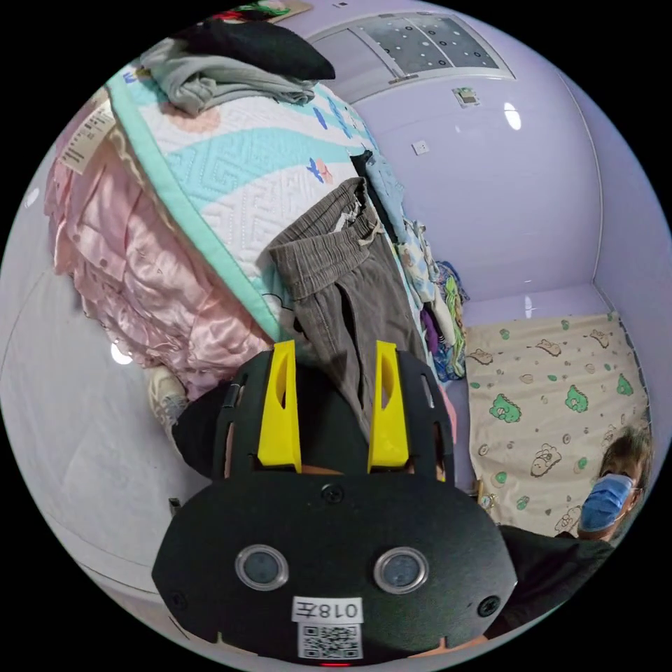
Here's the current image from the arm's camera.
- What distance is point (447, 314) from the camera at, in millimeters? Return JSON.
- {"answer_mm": 1241}
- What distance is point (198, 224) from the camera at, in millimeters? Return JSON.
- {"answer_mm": 138}
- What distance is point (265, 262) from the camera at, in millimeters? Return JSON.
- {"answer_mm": 204}
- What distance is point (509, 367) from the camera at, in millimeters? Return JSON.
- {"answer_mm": 1454}
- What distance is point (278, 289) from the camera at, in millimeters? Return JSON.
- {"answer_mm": 223}
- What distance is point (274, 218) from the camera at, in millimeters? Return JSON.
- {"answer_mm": 200}
